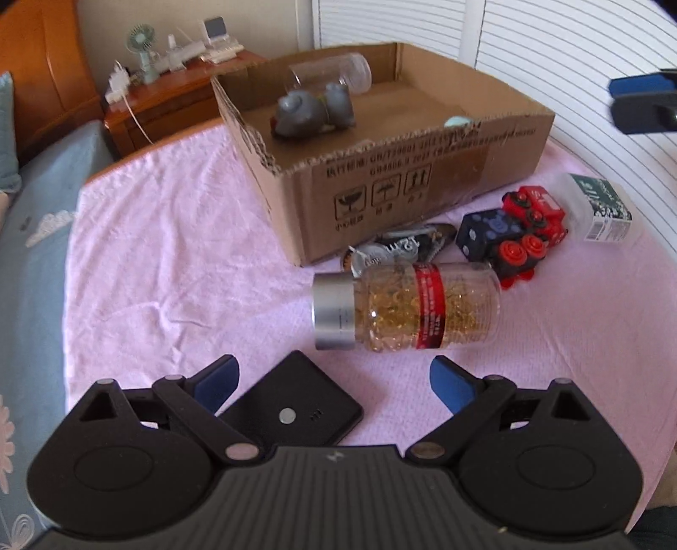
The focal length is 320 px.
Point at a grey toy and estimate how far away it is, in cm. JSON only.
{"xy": [313, 111], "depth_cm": 22.9}
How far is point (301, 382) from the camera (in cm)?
15.2
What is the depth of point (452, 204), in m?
0.224
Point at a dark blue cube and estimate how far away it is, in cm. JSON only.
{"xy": [487, 233], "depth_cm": 18.1}
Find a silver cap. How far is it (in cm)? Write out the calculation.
Pixel: (334, 312)
Edges: (332, 273), (334, 349)
Size in the image = √((334 - 332)² + (349 - 273)²) = 76 px
Actual size ≈ 3.6 cm
Depth = focal length × actual size / size in the image = 320 × 3.6 / 76 = 15.2 cm
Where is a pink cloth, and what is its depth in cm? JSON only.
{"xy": [169, 254], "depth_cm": 21.4}
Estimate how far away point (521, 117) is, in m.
0.179
